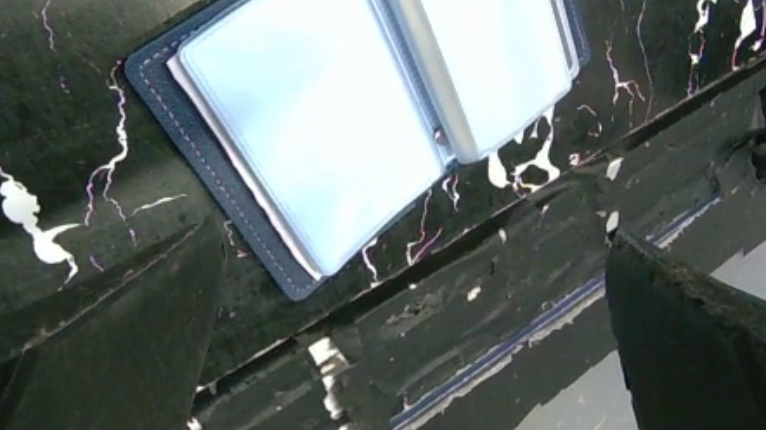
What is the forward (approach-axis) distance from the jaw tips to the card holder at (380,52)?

3.5 in

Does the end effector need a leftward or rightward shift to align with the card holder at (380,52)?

Left

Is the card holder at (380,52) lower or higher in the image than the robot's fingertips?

Higher

